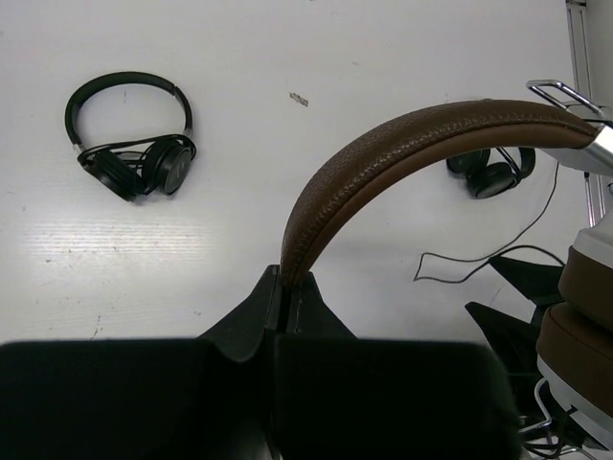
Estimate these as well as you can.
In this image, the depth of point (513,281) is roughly 40.8 cm.
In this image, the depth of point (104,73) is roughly 48.6 cm.
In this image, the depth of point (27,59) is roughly 46.3 cm.
